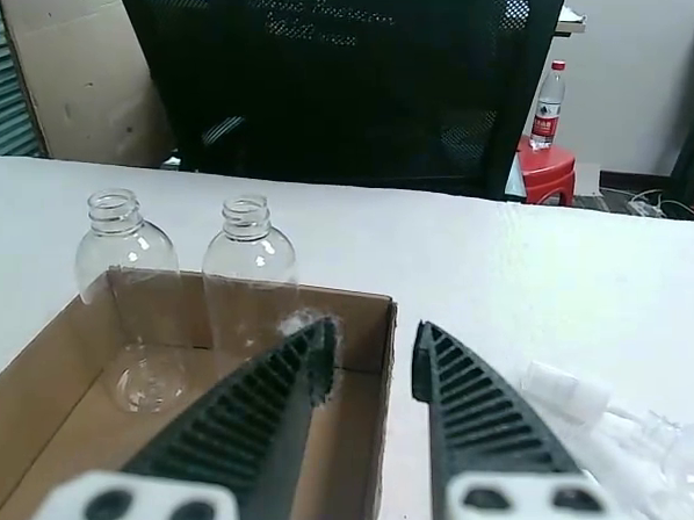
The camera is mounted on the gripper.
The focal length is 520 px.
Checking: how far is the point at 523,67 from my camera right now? 57.9 cm.
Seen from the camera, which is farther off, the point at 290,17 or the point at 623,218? The point at 290,17.
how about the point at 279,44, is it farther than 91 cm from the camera No.
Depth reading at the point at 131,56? 172.8 cm.
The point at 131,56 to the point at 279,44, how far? 134.9 cm.
